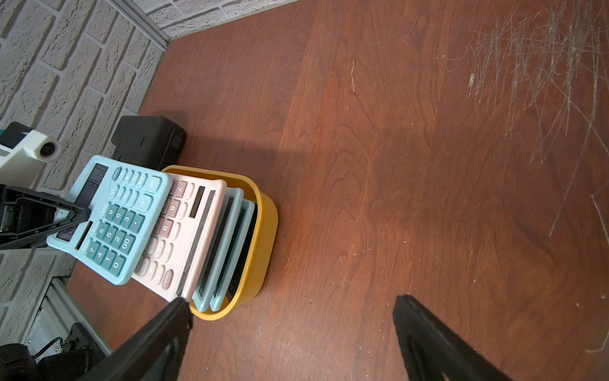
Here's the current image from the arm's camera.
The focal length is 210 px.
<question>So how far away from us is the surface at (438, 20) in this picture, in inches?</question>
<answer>Roughly 11.7 inches.</answer>
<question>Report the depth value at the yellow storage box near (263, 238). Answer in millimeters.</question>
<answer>Roughly 257 millimeters.</answer>
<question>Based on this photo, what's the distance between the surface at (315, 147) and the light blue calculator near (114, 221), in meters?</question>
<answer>Roughly 0.274 meters.</answer>
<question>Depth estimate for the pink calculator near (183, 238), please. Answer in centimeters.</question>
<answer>Roughly 22.1 centimeters.</answer>
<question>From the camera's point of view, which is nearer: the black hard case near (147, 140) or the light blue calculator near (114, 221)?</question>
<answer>The light blue calculator.</answer>
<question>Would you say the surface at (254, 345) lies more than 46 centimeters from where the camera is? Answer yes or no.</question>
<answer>No.</answer>
